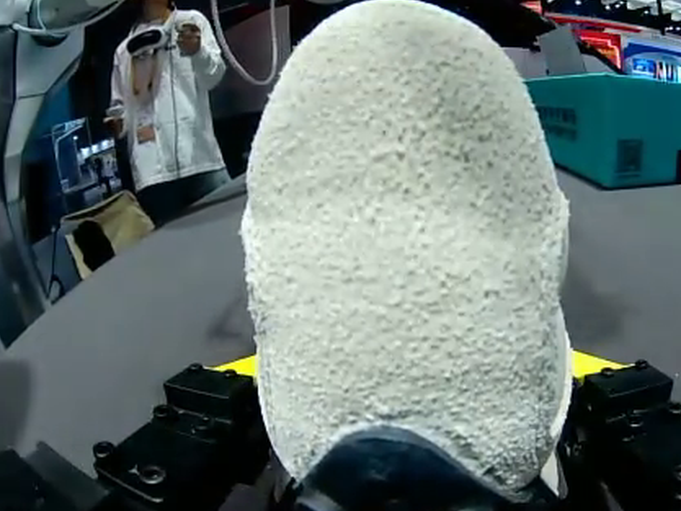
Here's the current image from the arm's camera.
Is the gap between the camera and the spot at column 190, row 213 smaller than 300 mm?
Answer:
no
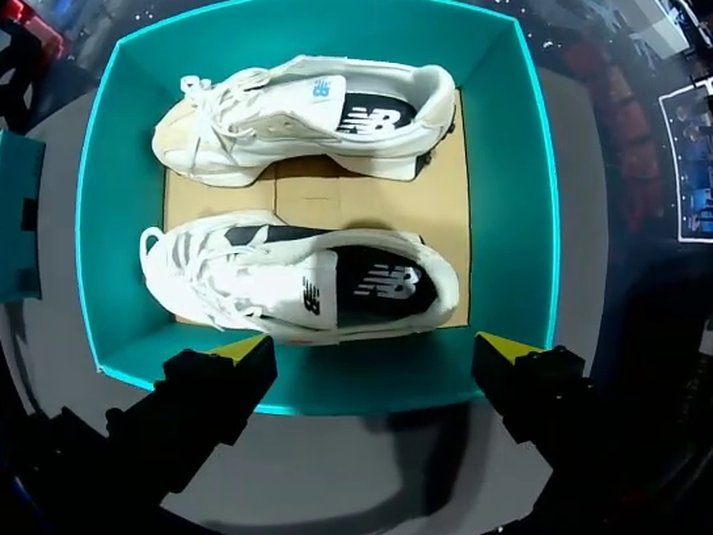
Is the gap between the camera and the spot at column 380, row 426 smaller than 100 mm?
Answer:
no
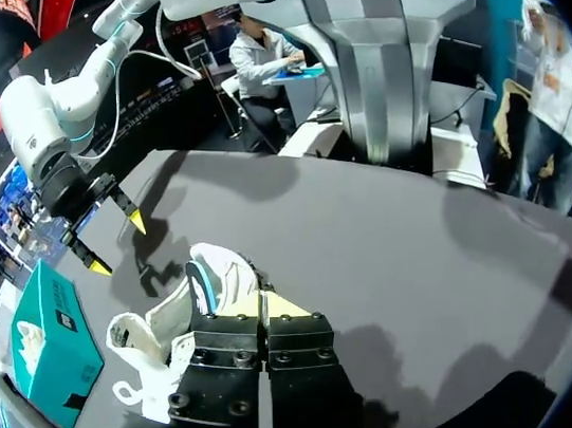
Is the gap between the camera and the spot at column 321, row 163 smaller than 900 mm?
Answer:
yes
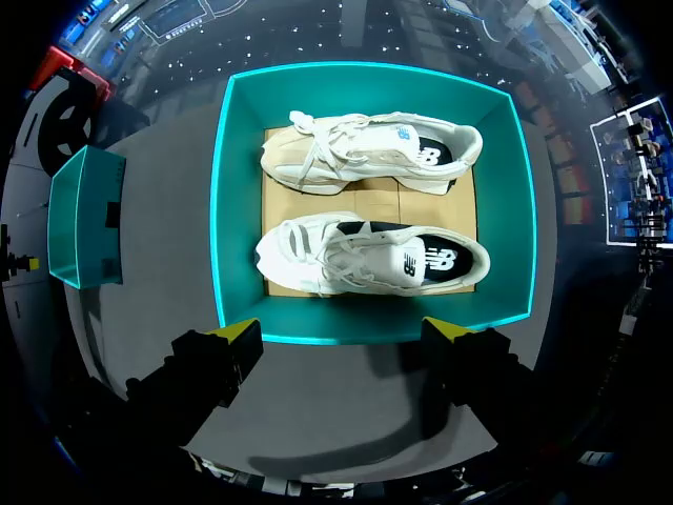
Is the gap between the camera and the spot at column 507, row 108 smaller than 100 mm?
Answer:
no
